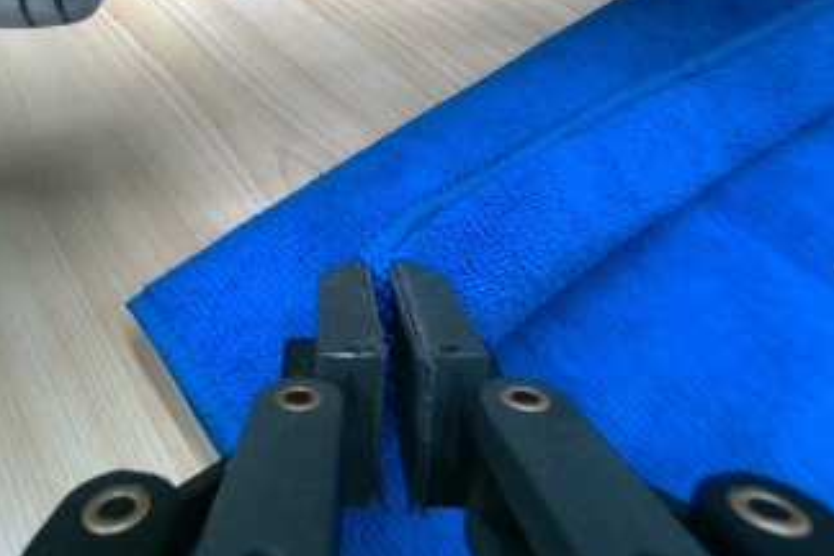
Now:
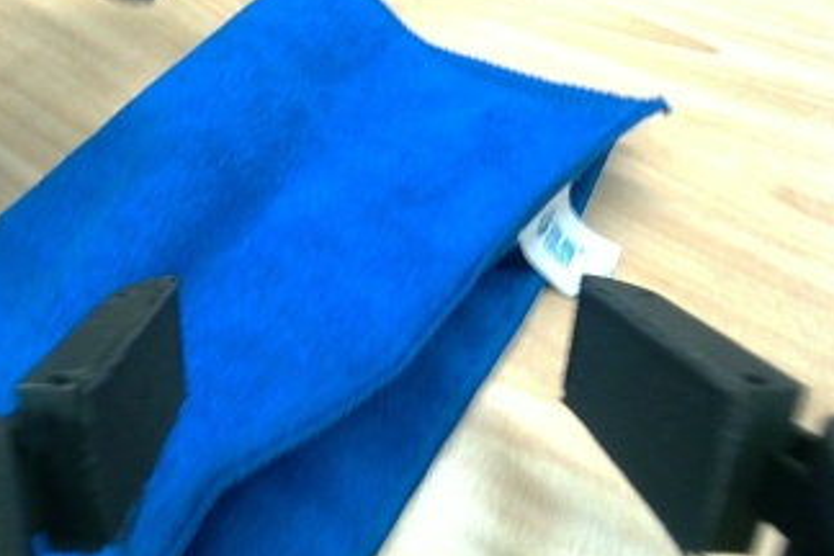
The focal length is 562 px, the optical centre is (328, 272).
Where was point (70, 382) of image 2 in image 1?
on the gripper
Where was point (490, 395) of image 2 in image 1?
out of view
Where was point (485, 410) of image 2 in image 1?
out of view
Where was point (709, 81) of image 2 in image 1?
out of view
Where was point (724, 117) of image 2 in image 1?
out of view
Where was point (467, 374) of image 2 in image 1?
out of view
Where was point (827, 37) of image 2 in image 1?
out of view
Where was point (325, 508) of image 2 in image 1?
out of view
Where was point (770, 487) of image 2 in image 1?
on the gripper
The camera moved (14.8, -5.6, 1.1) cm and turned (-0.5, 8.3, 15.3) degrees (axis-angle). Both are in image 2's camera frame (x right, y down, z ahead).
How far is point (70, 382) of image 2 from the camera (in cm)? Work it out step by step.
In image 1: it moves with the camera, so can't triangulate
Depth by eye ≈ 6.3 cm
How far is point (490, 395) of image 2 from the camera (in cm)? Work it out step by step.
In image 1: out of view, so can't triangulate
Depth by eye ≈ 14.0 cm
